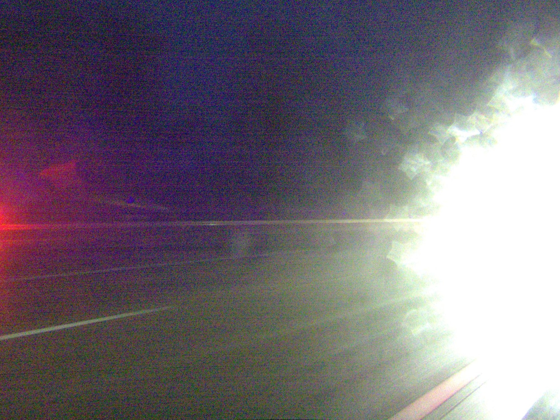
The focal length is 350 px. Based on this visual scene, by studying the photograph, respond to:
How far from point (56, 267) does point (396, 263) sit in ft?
26.7

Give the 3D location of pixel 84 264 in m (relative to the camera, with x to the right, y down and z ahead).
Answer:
(-4.54, 1.22, 8.16)

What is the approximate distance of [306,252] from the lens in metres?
11.4

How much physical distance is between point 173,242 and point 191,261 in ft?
17.3

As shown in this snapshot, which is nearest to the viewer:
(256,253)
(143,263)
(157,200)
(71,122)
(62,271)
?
(62,271)

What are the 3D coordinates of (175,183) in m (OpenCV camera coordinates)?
(-16.98, -4.23, 57.02)

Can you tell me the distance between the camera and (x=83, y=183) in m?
32.4

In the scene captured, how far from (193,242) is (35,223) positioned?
1404 centimetres

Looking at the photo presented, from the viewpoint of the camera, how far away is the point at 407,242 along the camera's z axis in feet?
49.2

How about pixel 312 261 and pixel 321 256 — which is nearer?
pixel 312 261

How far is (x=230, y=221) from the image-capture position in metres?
28.5

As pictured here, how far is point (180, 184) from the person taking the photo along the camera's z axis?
2250 inches

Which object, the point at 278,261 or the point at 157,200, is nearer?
the point at 278,261

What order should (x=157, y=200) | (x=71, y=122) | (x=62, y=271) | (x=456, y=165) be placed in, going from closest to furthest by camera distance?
(x=62, y=271)
(x=71, y=122)
(x=157, y=200)
(x=456, y=165)

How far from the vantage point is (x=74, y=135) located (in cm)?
3444

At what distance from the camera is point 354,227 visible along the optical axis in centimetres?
3073

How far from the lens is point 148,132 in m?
42.9

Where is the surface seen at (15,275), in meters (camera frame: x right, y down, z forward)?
(-5.41, 1.29, 7.21)

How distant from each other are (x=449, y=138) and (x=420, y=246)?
6500 cm

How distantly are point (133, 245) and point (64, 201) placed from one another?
2577cm

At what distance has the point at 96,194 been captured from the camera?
3403 centimetres

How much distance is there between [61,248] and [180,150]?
48.4 m

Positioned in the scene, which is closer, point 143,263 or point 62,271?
point 62,271
